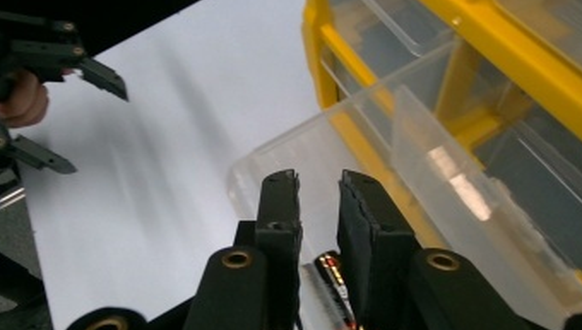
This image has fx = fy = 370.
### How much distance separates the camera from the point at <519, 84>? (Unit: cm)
12.8cm.

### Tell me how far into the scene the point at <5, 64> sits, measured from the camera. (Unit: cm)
26.9cm.

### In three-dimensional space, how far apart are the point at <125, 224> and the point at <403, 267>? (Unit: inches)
13.7in.

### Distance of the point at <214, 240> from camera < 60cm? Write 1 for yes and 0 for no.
1

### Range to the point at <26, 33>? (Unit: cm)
27.8cm.

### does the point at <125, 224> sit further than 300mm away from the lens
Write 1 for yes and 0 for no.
1

